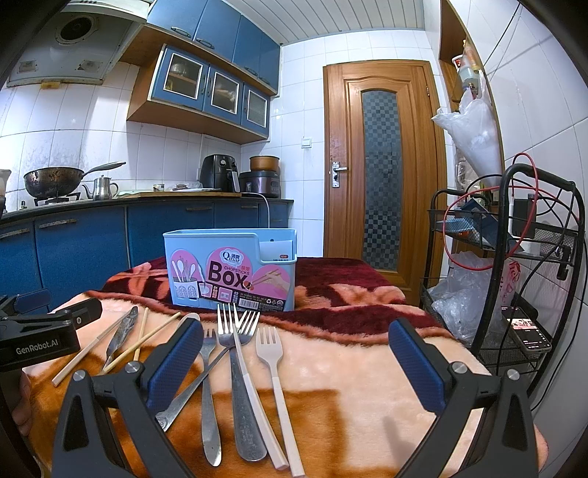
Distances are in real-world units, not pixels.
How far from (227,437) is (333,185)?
1.51m

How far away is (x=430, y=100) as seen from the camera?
1.08m

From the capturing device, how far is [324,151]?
152.9 centimetres

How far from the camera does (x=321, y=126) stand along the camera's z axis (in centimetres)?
149.4

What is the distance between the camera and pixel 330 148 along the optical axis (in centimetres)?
141.5

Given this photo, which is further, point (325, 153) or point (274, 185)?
point (274, 185)

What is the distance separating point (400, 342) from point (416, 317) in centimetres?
20.4

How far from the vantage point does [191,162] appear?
139.8cm

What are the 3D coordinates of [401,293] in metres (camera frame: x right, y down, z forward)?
(0.185, 0.067, 0.355)

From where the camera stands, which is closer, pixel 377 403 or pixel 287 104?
pixel 377 403

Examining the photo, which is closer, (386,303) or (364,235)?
(386,303)

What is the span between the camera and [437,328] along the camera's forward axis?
8.97 inches

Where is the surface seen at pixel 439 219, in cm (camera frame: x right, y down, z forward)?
(41.1, -10.2, 53.9)

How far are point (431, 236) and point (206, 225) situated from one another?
0.95 meters

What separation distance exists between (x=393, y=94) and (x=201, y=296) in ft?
5.57

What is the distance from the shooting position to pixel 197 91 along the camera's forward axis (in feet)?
3.23

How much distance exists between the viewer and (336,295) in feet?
1.17

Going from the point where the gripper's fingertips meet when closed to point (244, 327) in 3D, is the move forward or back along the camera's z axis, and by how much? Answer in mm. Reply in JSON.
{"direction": "forward", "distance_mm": 108}

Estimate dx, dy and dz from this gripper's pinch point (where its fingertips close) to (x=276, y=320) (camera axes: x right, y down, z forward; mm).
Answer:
(-23, 43, 139)

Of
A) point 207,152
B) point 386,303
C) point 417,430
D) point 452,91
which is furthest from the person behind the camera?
point 207,152

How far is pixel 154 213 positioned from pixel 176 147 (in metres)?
0.80

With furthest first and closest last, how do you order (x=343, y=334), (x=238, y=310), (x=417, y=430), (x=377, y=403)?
(x=238, y=310)
(x=343, y=334)
(x=377, y=403)
(x=417, y=430)

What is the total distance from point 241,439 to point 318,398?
6.6cm

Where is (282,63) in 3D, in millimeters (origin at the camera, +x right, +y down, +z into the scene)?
(-115, -1749, 1496)

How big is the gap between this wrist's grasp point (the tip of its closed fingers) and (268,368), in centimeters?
8.4

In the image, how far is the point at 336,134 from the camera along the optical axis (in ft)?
4.52

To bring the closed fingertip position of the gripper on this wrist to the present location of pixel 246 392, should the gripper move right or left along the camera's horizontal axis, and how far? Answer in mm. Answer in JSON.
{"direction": "left", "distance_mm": 38}
